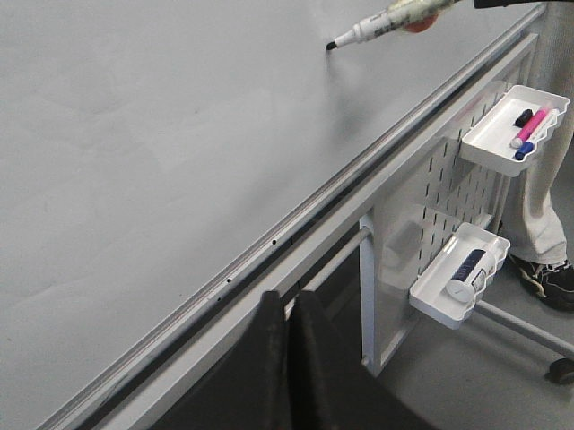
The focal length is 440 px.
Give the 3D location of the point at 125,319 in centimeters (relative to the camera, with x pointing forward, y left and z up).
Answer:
(25.1, 9.2, -6.9)

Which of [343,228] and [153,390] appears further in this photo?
[343,228]

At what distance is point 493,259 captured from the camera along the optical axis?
2.329 ft

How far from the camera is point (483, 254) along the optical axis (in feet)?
2.32

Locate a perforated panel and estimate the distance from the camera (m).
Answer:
(430, 192), 0.597 m

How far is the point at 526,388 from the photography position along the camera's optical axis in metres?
1.01

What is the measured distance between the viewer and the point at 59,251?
0.684 feet

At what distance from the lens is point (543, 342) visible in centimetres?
102.9

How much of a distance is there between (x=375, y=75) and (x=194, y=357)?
0.842ft

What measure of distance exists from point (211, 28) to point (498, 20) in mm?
446

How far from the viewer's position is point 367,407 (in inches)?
2.62

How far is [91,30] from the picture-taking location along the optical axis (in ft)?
0.60

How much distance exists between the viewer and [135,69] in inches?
8.04

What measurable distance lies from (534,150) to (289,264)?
0.41m

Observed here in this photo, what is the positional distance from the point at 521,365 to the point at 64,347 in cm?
111.0

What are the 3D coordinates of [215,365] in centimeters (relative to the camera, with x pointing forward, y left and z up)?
(33.1, 5.4, -12.5)

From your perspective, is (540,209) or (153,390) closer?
(153,390)

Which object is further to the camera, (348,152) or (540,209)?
(540,209)
